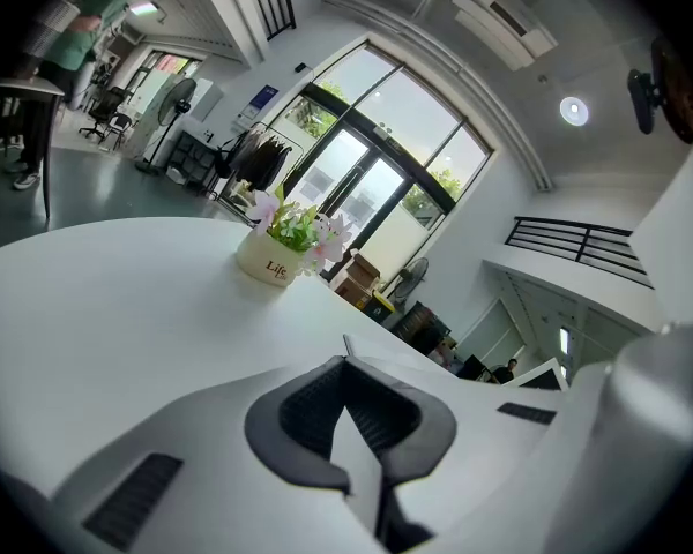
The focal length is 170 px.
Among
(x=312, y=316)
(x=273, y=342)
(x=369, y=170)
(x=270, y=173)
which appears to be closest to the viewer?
(x=273, y=342)

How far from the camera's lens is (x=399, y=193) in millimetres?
2838

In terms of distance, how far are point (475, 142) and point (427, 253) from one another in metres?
2.703

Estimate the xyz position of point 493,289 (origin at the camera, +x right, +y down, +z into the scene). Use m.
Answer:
(3.313, 0.286, 3.281)

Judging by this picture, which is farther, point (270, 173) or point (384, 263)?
point (384, 263)

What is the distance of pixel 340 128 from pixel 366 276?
2.568m

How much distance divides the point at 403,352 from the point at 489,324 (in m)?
4.657

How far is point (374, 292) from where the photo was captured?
8.515ft

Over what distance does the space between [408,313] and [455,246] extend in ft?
4.986

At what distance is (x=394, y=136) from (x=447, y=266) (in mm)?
2540

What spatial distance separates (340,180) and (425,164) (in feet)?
5.253

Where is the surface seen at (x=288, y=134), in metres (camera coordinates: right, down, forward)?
(-0.980, -2.428, 2.378)

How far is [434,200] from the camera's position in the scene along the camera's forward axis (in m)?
2.883

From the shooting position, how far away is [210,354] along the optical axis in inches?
4.95

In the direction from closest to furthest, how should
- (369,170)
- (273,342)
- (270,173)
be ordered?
1. (273,342)
2. (270,173)
3. (369,170)

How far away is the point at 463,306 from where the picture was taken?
10.874 ft

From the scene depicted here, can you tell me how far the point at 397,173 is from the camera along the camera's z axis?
2762mm

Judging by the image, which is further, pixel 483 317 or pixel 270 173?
pixel 483 317

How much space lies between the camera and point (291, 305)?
0.304m

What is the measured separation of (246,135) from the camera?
1945 mm

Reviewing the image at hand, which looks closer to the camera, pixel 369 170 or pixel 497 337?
pixel 369 170

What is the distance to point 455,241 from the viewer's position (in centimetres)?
288.8

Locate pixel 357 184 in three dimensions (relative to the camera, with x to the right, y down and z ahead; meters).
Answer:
(0.193, -1.590, 2.766)
